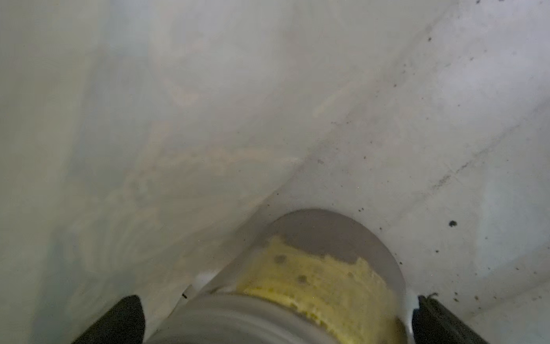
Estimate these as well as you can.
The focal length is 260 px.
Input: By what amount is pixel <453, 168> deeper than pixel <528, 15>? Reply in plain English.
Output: The range offset of pixel <453, 168> beyond pixel <528, 15> is 26 mm.
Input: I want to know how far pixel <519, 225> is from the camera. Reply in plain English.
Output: Relative to the camera, pixel <519, 225> sits at a depth of 97 mm.
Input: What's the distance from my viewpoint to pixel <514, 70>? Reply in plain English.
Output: Pixel <514, 70> sits 84 mm from the camera.
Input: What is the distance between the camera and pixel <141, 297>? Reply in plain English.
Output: The camera is separated from pixel <141, 297> by 122 mm.
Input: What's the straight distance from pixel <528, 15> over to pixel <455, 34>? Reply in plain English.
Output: The distance of pixel <528, 15> from pixel <455, 34> is about 19 mm.
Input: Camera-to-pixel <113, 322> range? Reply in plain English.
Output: The scene depth at pixel <113, 322> is 82 mm.
